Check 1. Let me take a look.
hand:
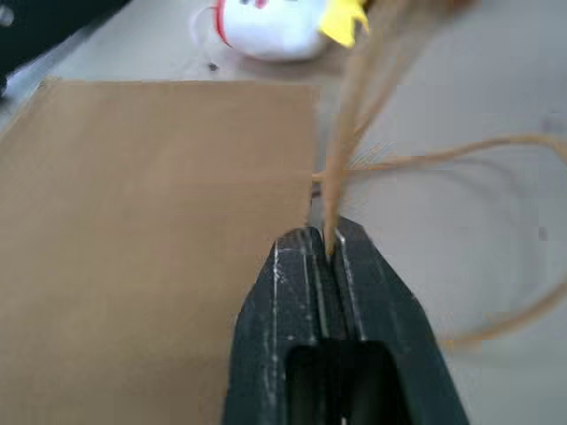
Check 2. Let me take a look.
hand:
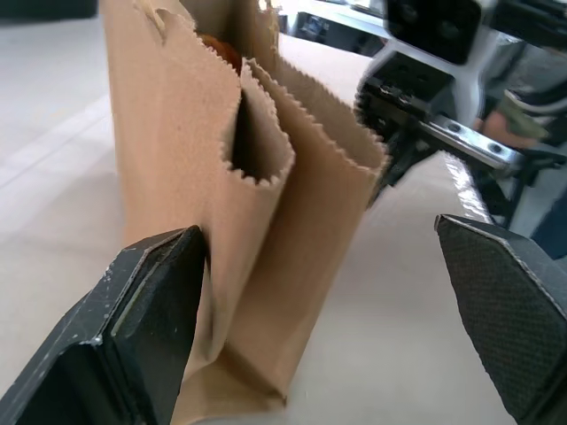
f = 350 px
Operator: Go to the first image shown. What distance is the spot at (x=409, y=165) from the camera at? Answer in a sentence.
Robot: The depth is 0.16 m.
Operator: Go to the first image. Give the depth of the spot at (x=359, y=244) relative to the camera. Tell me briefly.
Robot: 0.07 m, roughly.
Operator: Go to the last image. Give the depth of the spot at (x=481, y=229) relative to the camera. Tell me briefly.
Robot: About 0.08 m.
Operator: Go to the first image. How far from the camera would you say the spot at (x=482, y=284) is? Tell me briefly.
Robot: About 0.12 m from the camera.
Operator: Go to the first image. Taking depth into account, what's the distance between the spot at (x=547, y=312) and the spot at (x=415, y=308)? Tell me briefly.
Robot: 0.08 m or so.
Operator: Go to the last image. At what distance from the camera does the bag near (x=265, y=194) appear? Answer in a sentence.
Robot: Its depth is about 0.07 m.
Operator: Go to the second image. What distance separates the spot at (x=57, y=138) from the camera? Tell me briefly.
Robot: Roughly 0.31 m.
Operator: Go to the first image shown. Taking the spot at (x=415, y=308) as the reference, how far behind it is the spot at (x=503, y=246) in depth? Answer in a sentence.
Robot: My estimate is 0.07 m.
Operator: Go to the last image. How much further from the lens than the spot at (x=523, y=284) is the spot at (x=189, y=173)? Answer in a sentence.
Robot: Depth difference is 0.03 m.
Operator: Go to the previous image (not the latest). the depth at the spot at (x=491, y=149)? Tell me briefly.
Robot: 0.15 m, roughly.
